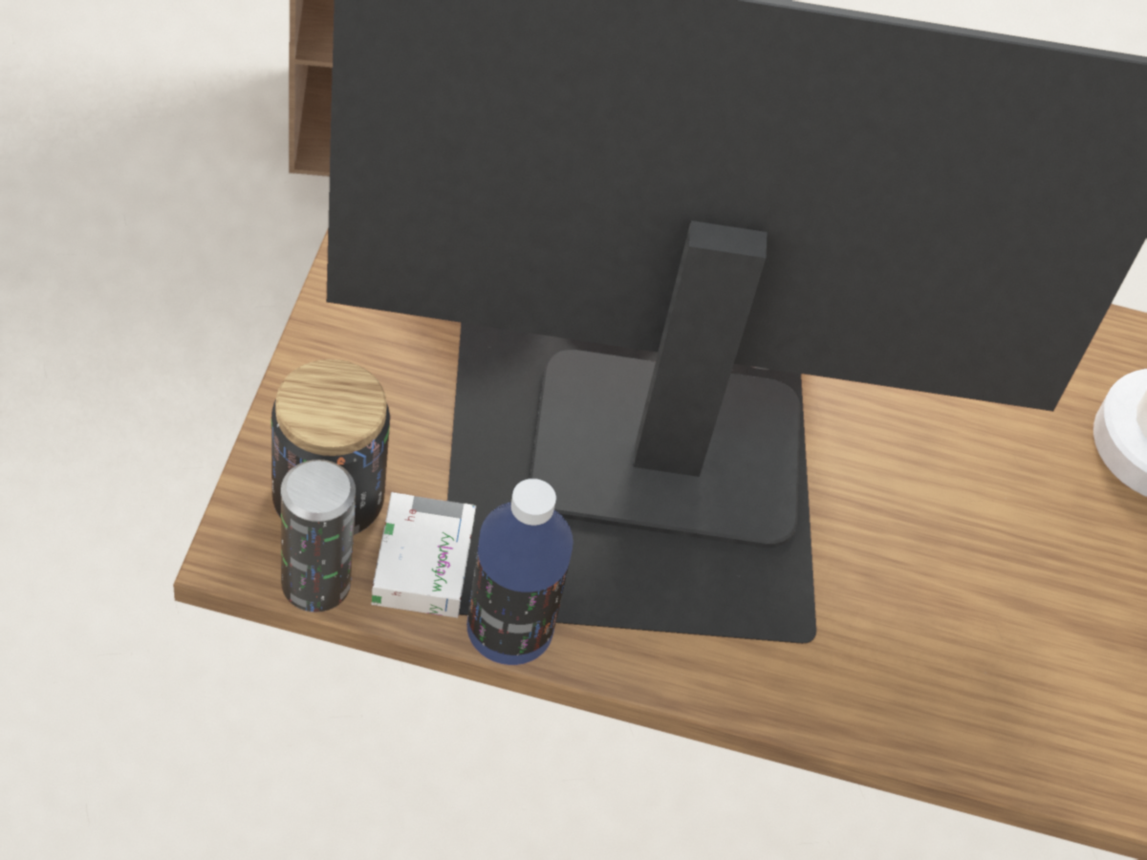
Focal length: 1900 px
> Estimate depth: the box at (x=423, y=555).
1.46 meters.
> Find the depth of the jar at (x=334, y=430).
1.40 meters.
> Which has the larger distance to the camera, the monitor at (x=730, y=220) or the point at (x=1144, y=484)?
The point at (x=1144, y=484).
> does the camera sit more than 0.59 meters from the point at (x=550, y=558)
Yes.
